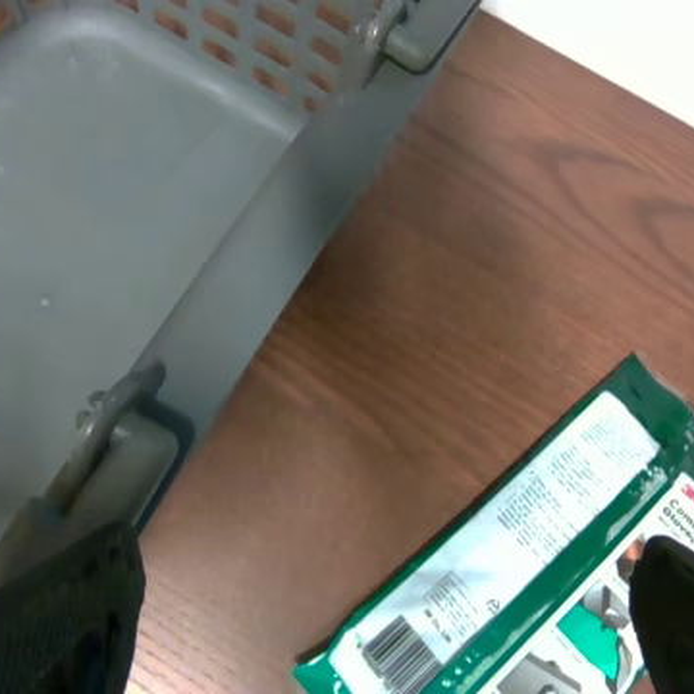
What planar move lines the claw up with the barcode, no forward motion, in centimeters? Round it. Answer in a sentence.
Relative to where the gripper currently aims, the barcode lies 1 centimeter to the right and 23 centimeters down.
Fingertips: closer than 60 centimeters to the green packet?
Yes.
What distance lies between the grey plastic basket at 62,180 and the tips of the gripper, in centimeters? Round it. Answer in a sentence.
Measured at the fingertips, my distance to the grey plastic basket at 62,180 is 37 centimeters.
